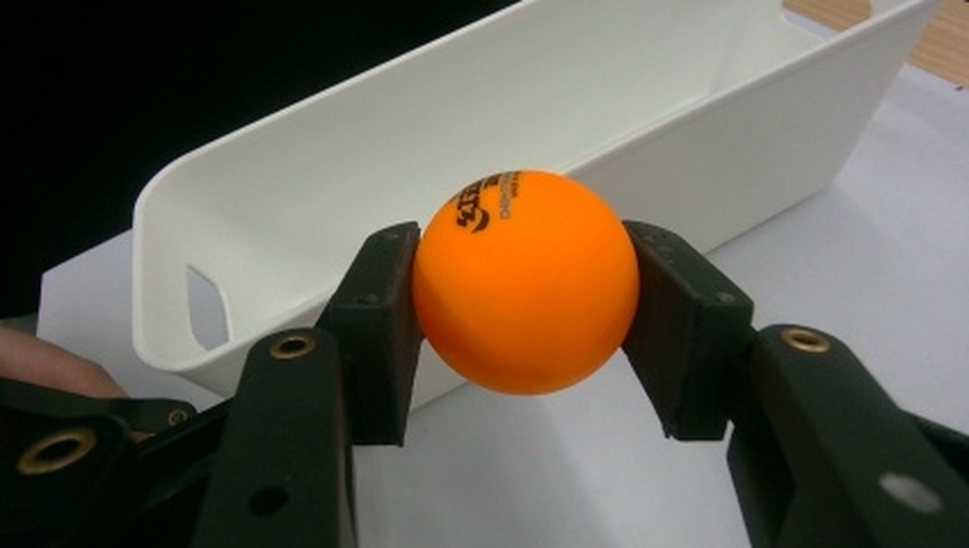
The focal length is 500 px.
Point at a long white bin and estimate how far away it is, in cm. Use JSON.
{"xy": [647, 92], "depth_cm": 25.9}
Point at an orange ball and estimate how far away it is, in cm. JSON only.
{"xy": [526, 275], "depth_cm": 8.1}
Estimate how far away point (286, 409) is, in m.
0.06
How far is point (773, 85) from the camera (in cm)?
15.1
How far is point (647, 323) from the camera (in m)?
0.09
